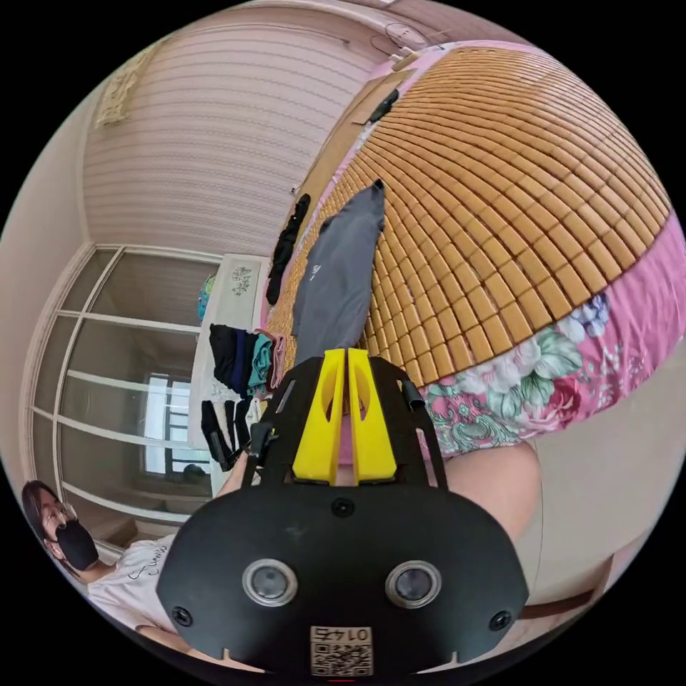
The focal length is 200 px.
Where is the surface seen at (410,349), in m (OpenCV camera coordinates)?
(0.091, -0.002, 0.261)

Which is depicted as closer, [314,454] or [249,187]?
[314,454]

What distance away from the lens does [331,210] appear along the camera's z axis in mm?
606

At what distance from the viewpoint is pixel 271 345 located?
0.802 m

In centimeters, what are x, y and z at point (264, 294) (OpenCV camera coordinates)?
(-69.7, -50.5, 166.1)

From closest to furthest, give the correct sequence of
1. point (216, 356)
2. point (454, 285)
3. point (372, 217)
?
1. point (454, 285)
2. point (372, 217)
3. point (216, 356)

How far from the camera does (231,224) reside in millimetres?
1496

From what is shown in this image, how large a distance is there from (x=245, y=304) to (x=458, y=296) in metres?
1.741

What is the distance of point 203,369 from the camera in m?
1.230

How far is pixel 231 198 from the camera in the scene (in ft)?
4.202

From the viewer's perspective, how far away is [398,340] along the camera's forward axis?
284 millimetres

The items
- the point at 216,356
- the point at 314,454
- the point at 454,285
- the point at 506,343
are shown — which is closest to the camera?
the point at 314,454

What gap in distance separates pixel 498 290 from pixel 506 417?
126mm

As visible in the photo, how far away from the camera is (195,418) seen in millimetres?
1076

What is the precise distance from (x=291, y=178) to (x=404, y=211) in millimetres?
1621

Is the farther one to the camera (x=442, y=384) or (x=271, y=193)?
(x=271, y=193)

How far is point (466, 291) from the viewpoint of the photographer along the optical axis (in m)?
0.194

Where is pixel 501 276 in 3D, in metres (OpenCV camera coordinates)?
(0.162, -0.075, 0.157)

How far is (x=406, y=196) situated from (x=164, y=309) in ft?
10.075

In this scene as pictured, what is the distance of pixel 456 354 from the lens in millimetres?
200

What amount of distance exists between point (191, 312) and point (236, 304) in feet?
4.382

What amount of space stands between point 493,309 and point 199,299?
2.323 metres

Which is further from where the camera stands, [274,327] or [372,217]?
[274,327]
